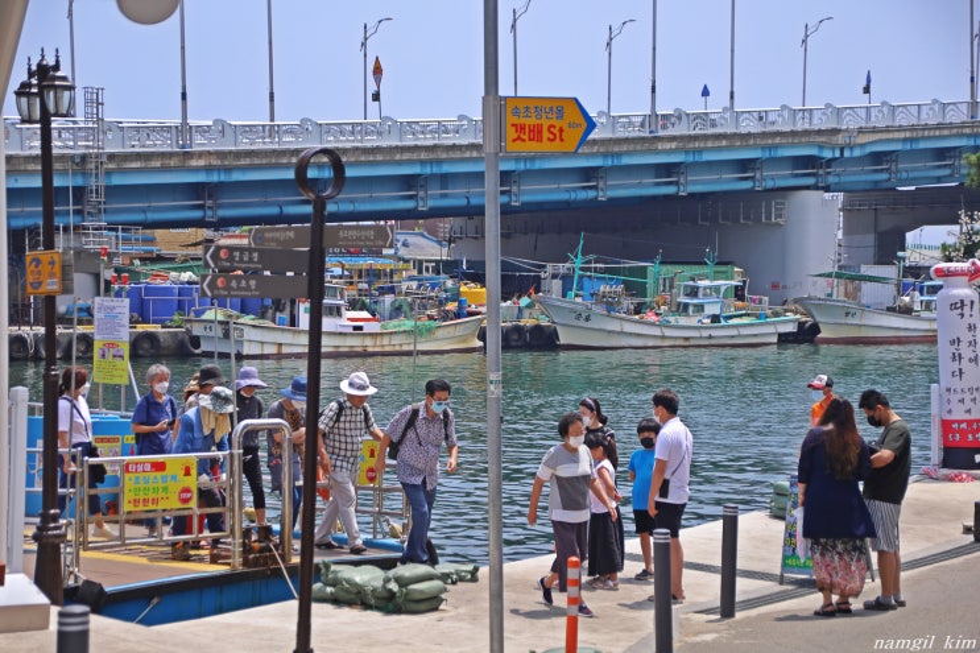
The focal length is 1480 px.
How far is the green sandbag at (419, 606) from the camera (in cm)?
1296.1
